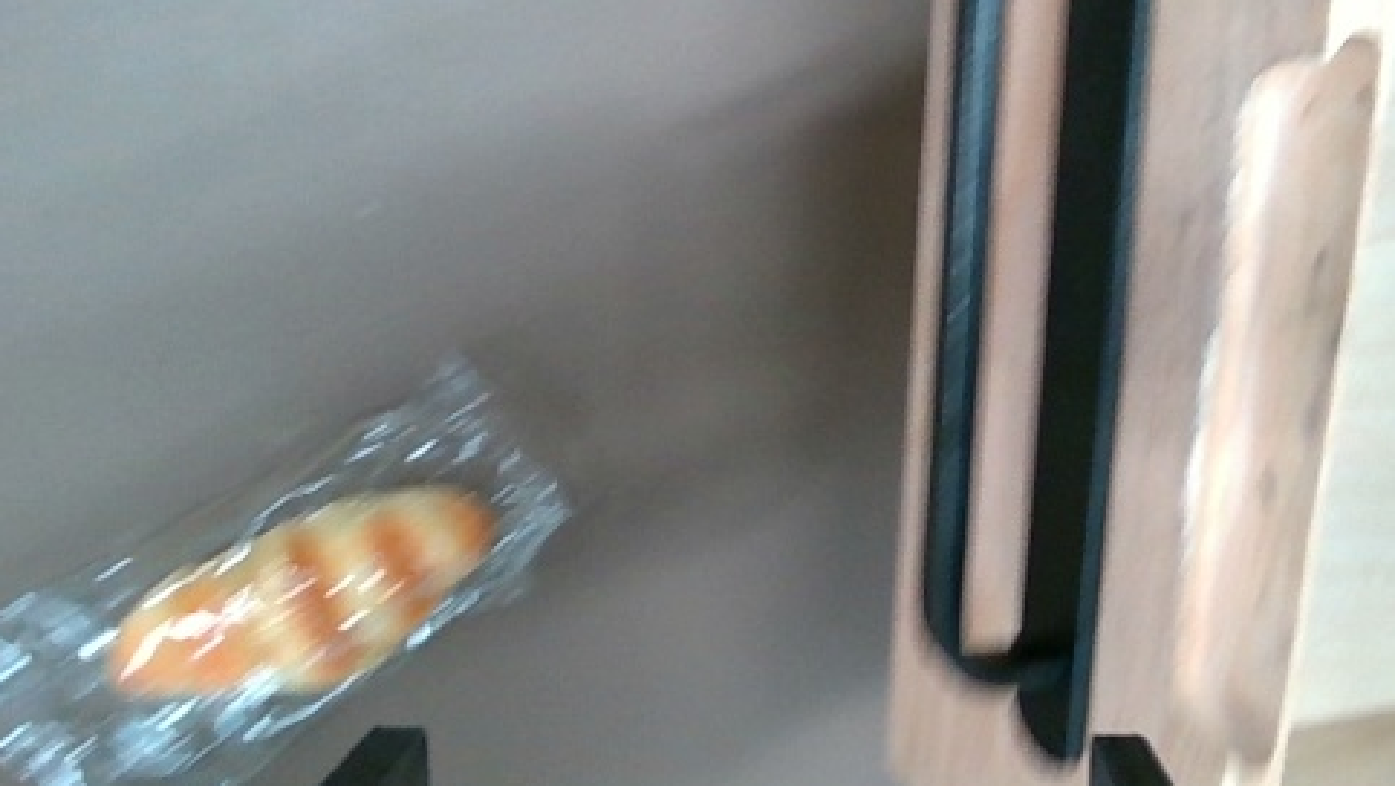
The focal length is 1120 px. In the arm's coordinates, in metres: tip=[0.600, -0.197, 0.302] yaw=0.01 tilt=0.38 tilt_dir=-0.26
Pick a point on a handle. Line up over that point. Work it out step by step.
Handle: at (1081, 296)
Going straight down, the gripper lands at: (523, 301)
Gap right in the picture ≈ 0.089 m
Gap up in the picture ≈ 0.040 m
Picture right, in the arm's axes = (cos(yaw), sin(yaw)) = (cos(0.01), sin(0.01)) = (1.000, 0.010)
Picture up, in the arm's axes = (-sin(yaw), cos(yaw)) = (-0.010, 1.000)
Move = gap right × picture right + gap up × picture up = 0.089 × (1.000, 0.010) + 0.040 × (-0.010, 1.000) = (0.089, 0.041) m
Target = tip + move = (0.600, -0.197) + (0.089, 0.041) = (0.689, -0.156) m
Length of the move = √(0.089² + 0.041²) = 0.098 m
Lined up before the move (within 0.02 m)? 0.098 ≥ 0.02, so no
